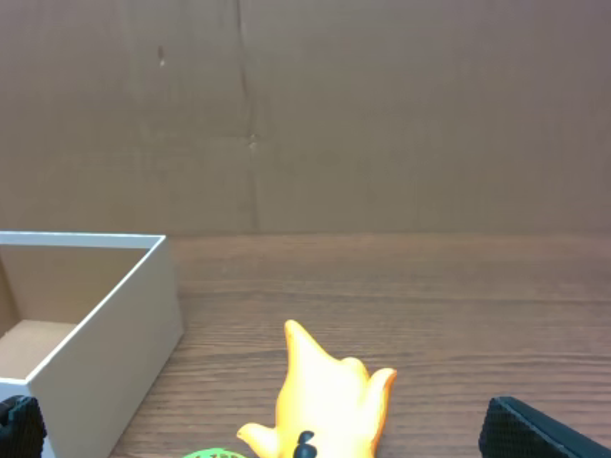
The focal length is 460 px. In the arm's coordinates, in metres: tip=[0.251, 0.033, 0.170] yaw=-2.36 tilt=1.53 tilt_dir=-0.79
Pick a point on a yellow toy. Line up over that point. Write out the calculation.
Yellow toy: pixel (319, 447)
Spot straight below the gripper: below the picture
Offset right in the picture ≈ 0.023 m
Offset up in the picture ≈ 0.098 m
Picture right, in the arm's axes = (cos(yaw), sin(yaw)) = (cos(-2.36), sin(-2.36)) = (-0.710, -0.704)
Picture up, in the arm's axes = (-sin(yaw), cos(yaw)) = (0.704, -0.710)
Move = offset right × picture right + offset up × picture up = 0.023 × (-0.710, -0.704) + 0.098 × (0.704, -0.710) = (0.053, -0.086) m
Goal = tip + move = (0.251, 0.033) + (0.053, -0.086) = (0.304, -0.053) m
Length of the move = √(0.053² + (-0.086)²) = 0.101 m
Lined up already (within 0.02 m)? 0.101 ≥ 0.02, so no
